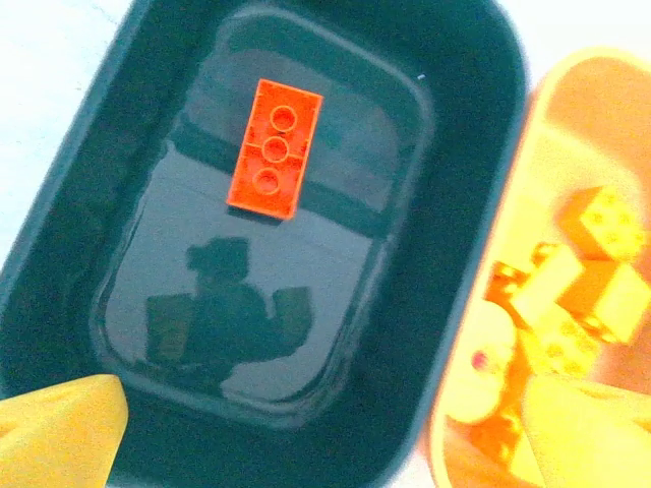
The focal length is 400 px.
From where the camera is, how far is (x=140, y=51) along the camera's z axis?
152mm

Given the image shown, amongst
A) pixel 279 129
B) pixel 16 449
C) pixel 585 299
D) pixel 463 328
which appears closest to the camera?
pixel 16 449

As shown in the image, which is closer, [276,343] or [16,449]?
[16,449]

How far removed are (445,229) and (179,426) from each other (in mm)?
157

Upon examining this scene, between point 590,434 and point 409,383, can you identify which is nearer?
point 590,434

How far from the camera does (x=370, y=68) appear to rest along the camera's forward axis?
0.763ft

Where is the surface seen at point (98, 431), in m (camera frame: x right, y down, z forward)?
(-0.047, 0.039, 0.083)

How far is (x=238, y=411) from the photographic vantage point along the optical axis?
207 mm

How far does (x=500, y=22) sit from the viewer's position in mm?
182

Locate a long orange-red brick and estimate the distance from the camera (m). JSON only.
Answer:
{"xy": [274, 147], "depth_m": 0.199}

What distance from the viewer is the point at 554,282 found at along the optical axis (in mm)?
219

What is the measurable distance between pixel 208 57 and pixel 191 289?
0.398 feet

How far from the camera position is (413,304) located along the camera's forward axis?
0.646ft

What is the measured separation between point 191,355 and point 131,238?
0.066 metres

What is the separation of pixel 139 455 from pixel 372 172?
177 mm

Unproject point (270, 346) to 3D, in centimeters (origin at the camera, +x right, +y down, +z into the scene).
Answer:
(-2.6, 5.4, 21.3)

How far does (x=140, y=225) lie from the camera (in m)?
0.199

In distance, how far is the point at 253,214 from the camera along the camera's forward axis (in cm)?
21.4
